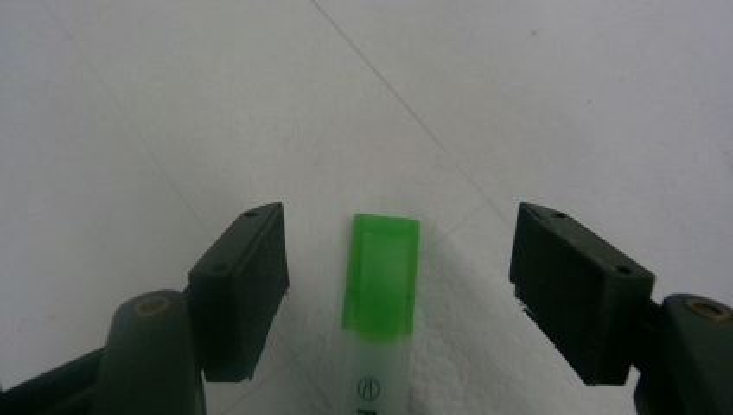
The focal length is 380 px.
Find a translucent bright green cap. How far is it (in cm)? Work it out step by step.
Location: (386, 237)
Edge pixels: (376, 340), (385, 219)
Size in the image = √((385 - 376)² + (340 - 219)²) = 121 px
True size ≈ 4.0 cm
Depth = focal length × true size / size in the image = 380 × 4.0 / 121 = 12.6 cm
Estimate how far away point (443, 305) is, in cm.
14.0
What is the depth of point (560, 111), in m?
0.15
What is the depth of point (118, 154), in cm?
14.9
